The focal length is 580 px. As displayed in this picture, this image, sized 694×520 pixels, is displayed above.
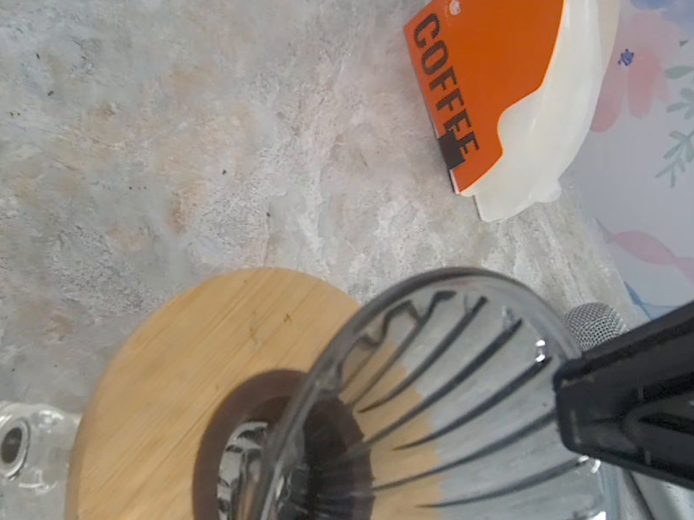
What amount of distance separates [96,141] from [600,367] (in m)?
0.23

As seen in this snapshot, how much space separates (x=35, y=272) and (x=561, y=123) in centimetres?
32.4

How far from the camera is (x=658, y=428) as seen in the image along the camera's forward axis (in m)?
0.15

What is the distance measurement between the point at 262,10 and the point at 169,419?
0.943 ft

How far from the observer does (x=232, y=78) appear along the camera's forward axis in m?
0.34

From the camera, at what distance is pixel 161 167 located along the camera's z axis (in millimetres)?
293

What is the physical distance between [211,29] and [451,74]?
0.18m

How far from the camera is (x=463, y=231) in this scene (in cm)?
44.4

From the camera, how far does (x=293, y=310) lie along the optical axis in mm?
178

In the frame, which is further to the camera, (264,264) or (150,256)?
(264,264)

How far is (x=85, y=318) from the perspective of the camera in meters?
0.25

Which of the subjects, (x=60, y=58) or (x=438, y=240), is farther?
(x=438, y=240)

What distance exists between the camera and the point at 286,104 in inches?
14.14

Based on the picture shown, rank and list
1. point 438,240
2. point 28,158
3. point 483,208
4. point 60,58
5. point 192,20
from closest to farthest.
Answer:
1. point 28,158
2. point 60,58
3. point 192,20
4. point 438,240
5. point 483,208

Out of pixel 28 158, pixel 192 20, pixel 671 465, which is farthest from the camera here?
pixel 192 20

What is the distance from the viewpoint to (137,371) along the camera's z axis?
142 millimetres

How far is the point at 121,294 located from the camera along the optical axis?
264 mm

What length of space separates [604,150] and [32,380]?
21.08 inches

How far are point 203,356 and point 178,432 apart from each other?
20mm

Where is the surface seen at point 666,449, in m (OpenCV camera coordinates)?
(0.071, 0.041, 0.148)

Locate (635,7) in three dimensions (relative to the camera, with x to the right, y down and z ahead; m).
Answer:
(0.232, -0.197, 0.531)

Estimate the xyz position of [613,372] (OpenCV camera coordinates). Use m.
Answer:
(0.059, 0.024, 0.146)

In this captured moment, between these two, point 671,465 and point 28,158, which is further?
point 28,158
